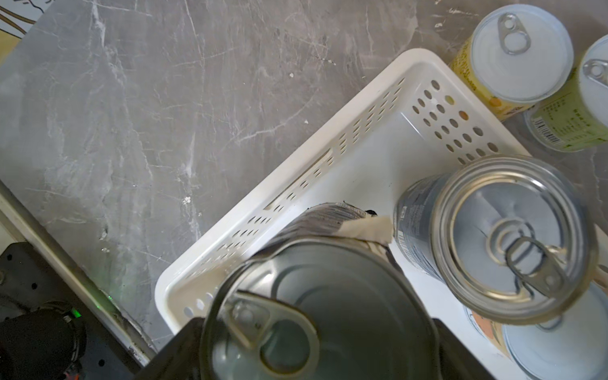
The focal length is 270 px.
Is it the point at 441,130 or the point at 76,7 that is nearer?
the point at 441,130

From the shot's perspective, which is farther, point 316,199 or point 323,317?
point 316,199

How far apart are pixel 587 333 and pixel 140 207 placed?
0.389 metres

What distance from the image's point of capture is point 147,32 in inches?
11.99

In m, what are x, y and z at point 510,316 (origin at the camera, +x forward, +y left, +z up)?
(0.148, -0.113, -0.064)

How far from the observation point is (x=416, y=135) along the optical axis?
10.45 inches

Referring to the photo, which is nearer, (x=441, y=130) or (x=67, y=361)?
(x=441, y=130)

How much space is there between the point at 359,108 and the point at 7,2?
0.447 m

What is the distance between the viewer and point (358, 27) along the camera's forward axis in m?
0.280

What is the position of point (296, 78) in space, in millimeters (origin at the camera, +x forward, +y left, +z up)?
(284, 7, 111)

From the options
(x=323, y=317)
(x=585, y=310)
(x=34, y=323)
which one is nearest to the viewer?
(x=323, y=317)

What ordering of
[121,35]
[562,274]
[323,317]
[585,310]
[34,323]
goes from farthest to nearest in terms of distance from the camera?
[121,35], [34,323], [585,310], [562,274], [323,317]

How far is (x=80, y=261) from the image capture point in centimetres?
29.4

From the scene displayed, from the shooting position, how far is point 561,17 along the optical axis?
26.1cm

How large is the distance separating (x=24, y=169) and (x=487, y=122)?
451 mm

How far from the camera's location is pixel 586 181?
24.9 centimetres

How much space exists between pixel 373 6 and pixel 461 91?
0.157 m

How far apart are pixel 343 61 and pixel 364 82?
0.102ft

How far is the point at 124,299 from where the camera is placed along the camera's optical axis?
28.6 cm

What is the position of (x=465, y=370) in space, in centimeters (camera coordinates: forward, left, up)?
(7.2, -4.2, -4.4)

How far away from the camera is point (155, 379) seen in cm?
7.3

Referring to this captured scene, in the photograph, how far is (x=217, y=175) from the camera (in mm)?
285

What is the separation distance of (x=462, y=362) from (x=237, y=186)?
240 mm
